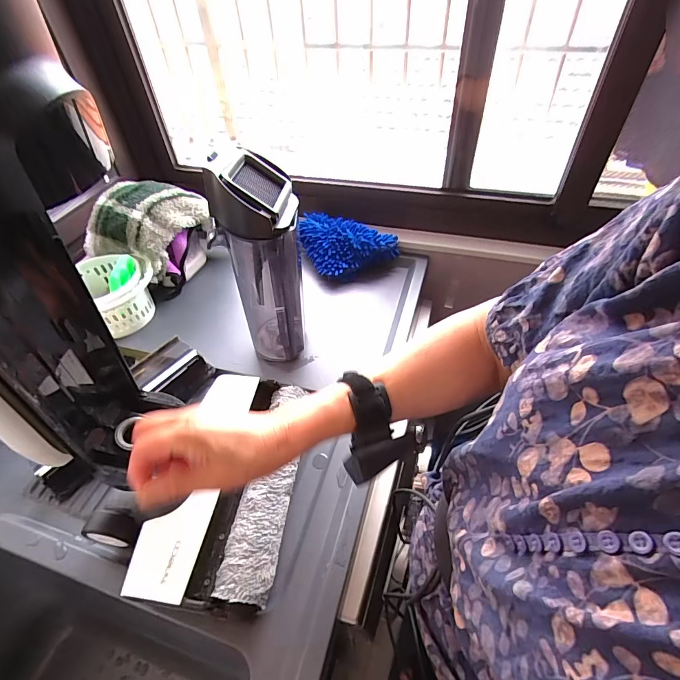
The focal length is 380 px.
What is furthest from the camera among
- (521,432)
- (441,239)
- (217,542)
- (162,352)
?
(441,239)

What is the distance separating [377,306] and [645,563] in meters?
0.57

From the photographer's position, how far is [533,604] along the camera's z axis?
0.20 metres

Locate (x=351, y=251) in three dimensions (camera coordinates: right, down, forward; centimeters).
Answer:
(2.2, -17.2, 74.5)

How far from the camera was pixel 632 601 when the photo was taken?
6.84 inches

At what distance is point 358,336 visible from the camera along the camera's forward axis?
2.442 feet

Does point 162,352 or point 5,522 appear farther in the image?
point 162,352

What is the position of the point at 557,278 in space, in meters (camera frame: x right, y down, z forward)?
(0.164, -0.046, 0.289)

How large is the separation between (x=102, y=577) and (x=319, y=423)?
32.5 centimetres

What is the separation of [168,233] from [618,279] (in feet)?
2.10

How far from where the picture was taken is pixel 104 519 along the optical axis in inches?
16.58

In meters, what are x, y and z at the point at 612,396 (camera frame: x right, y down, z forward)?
(0.143, 0.030, 0.202)

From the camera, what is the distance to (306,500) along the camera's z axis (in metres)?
0.48

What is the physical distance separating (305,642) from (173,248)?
0.62 meters

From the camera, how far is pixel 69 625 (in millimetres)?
565

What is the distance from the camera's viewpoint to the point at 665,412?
0.18 m

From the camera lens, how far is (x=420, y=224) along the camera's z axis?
2.573ft

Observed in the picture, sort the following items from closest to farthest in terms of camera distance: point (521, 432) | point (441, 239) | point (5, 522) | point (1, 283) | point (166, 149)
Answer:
point (521, 432) → point (1, 283) → point (5, 522) → point (441, 239) → point (166, 149)

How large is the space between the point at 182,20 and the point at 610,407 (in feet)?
5.97

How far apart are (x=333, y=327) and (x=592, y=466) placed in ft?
1.83

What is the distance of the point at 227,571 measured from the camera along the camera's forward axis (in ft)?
1.25

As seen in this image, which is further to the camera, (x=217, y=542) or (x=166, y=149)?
(x=166, y=149)
